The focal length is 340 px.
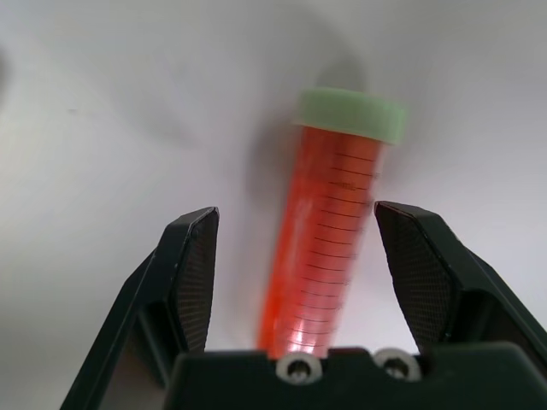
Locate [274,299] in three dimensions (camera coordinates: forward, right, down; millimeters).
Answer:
(123, 2, 35)

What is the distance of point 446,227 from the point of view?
0.246 ft

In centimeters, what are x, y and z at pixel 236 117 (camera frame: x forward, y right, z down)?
(12.6, -1.3, -3.2)

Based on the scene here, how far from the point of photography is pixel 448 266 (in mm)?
66

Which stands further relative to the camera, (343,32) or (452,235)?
(343,32)

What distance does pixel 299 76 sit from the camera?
12.3cm

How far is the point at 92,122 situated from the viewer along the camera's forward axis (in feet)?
0.41

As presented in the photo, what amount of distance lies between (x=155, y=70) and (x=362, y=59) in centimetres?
7.6

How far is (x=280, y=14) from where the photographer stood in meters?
0.12

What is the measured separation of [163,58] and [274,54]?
0.134 feet

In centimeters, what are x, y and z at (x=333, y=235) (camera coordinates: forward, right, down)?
(10.7, 2.0, 1.0)

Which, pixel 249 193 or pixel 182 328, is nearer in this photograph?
pixel 182 328

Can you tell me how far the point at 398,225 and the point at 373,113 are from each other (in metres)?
0.03

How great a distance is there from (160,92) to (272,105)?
4.2cm

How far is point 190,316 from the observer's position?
7.0 centimetres

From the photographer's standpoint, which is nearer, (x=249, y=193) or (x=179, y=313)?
(x=179, y=313)

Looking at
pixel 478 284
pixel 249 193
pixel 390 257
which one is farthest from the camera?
pixel 249 193

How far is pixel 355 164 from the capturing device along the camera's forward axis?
10.1 cm

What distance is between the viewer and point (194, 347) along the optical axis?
0.07 m

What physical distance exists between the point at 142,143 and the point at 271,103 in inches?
2.01

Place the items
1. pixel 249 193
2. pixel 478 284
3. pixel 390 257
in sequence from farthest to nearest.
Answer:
pixel 249 193, pixel 390 257, pixel 478 284

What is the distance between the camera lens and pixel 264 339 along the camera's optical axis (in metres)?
0.13
